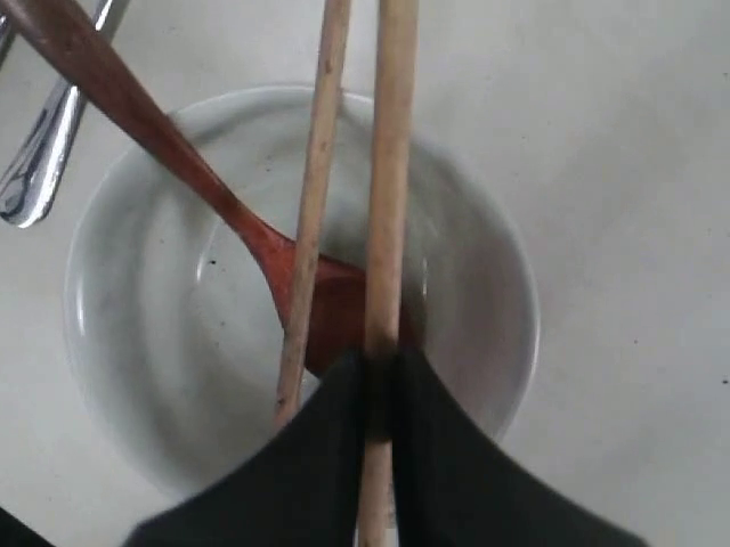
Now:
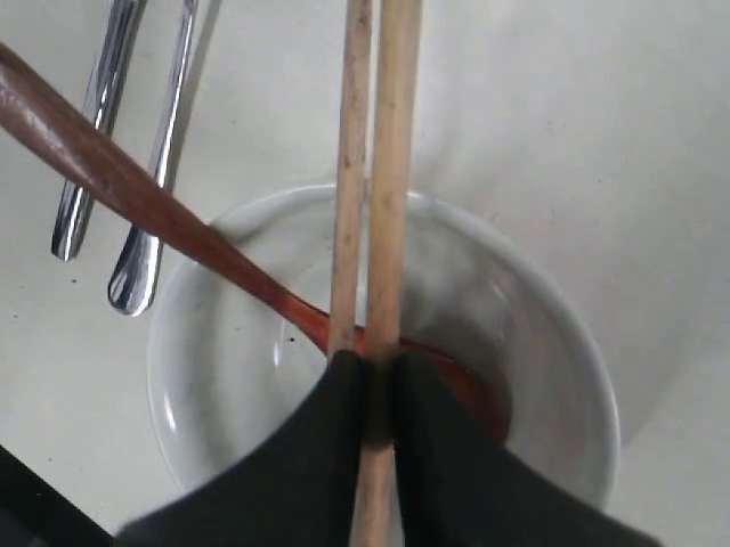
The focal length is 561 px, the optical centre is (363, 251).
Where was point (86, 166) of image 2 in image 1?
[44, 24]
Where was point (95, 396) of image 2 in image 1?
out of view
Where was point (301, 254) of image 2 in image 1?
[240, 172]
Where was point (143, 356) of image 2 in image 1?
[27, 271]
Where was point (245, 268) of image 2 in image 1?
[203, 171]
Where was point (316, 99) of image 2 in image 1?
[269, 16]
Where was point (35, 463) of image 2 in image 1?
out of view
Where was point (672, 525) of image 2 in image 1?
[542, 445]
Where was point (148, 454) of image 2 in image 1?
[21, 381]
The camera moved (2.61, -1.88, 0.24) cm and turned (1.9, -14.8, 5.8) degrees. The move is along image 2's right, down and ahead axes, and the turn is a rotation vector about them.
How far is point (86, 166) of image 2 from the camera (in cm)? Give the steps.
In image 1: (44, 24)
Lens distortion: small
Corrected for the turn = (44, 24) rotated by (-1.9, 14.8, -5.8) degrees = (200, 90)
Shift in x = 200 - 86 = 114 px
Pixels from centre = 200 - 363 = -163 px
Depth = (focal length * move right - pixels from centre * move ahead) / shift = (561 * 2.61 - (-163) * 0.24) / 114 = (1464.21 - (-39.12)) / 114 = 1503.33 / 114 = 13.2 cm
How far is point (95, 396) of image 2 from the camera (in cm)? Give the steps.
In image 1: out of view, so can't triangulate
Estimated depth ≈ 25.3 cm
